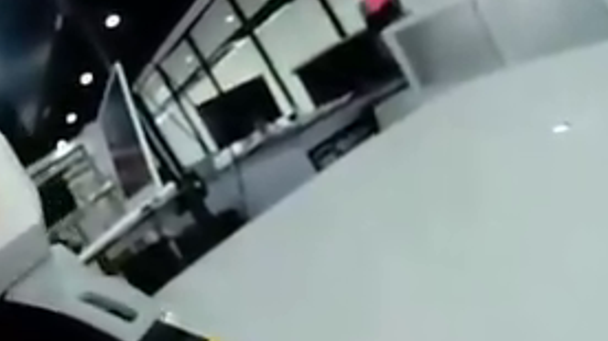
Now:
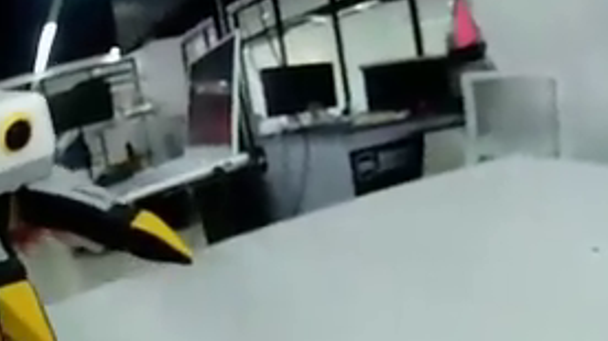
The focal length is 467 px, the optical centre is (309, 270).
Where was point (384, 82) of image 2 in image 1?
[319, 75]
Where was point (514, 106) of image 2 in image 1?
[446, 42]
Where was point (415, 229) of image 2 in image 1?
[364, 187]
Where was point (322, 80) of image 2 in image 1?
[260, 95]
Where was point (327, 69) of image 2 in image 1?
[260, 83]
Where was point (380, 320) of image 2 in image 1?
[328, 294]
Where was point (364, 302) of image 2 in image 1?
[311, 282]
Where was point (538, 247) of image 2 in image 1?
[502, 147]
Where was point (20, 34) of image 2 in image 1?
out of view
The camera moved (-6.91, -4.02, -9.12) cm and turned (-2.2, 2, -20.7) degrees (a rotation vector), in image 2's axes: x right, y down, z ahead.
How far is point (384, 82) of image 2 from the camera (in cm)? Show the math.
In image 1: (319, 75)
Lens distortion: too large to triangulate
Depth by eye ≈ 317.2 cm
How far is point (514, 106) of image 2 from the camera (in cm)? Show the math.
In image 1: (446, 42)
Lens distortion: too large to triangulate
Depth by eye ≈ 166.9 cm
